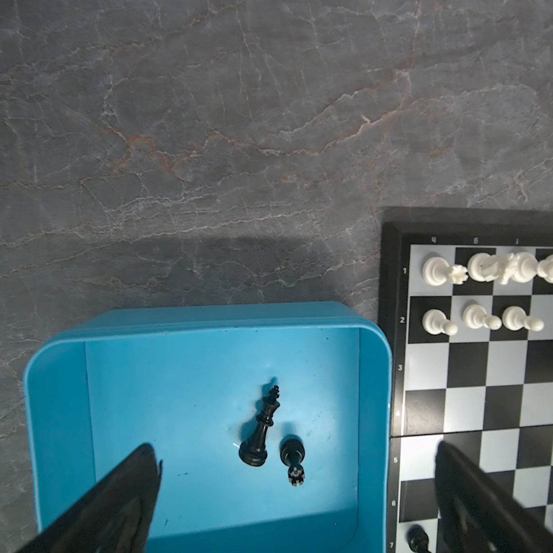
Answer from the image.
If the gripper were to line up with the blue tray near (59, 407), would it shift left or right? left
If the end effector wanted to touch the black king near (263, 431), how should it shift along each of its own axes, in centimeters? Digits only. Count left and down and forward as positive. (2.2, 9.1, 8.4)
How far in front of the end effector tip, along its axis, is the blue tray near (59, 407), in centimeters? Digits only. 6.2
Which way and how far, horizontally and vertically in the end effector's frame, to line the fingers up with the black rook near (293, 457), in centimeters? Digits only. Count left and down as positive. (0.1, 11.1)
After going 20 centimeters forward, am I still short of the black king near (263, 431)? No.
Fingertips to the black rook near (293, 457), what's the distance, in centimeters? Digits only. 13.6
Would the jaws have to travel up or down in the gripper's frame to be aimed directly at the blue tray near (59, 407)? down
